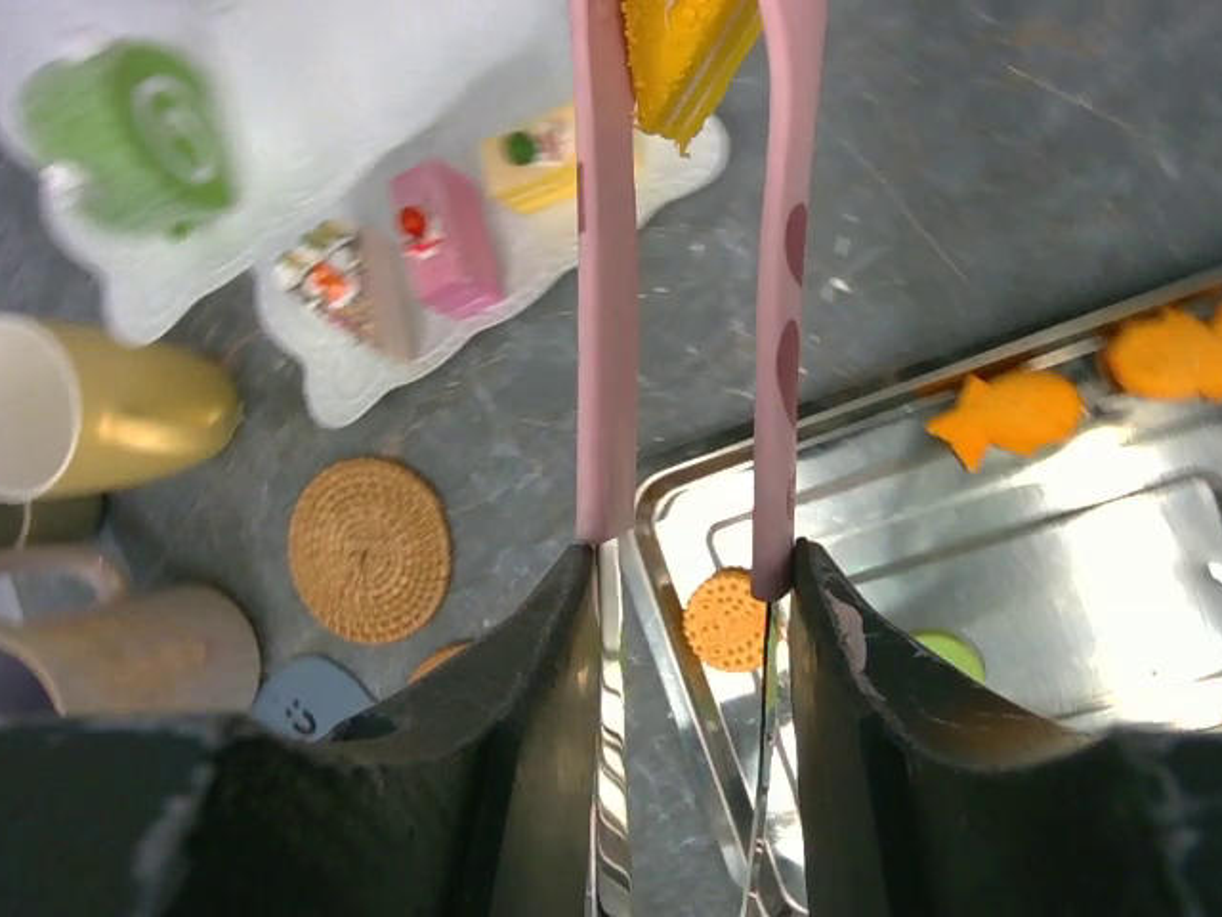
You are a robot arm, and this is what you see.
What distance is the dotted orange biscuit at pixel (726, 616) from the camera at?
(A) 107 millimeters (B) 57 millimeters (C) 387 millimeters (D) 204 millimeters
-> C
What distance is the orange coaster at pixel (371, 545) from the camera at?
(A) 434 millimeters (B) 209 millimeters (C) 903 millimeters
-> A
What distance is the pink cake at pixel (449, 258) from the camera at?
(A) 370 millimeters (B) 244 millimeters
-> A
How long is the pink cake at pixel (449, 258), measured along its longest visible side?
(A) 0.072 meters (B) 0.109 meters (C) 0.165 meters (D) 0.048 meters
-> A
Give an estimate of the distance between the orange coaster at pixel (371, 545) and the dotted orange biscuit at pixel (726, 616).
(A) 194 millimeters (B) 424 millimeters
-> A
